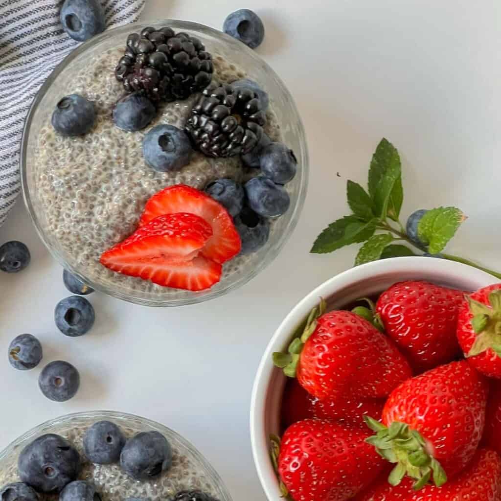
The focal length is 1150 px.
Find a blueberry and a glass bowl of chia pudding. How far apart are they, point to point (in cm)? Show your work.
Blueberry: pixel (48, 464), depth ≈ 39.4 cm
Glass bowl of chia pudding: pixel (121, 176), depth ≈ 39.8 cm
Offset in the image plane ≈ 10.2 cm
Depth offset = 39.8 - 39.4 = 0.4 cm
Distance = √(offset in the image plane² + depth offset²) = √(10.2² + 0.4²) = 10.2 cm
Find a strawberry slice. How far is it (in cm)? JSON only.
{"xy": [167, 253], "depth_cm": 39.0}
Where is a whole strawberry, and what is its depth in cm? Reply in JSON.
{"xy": [343, 358], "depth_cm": 36.5}
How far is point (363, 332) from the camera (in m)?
0.368
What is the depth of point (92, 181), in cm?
40.0
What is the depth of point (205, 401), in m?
0.449
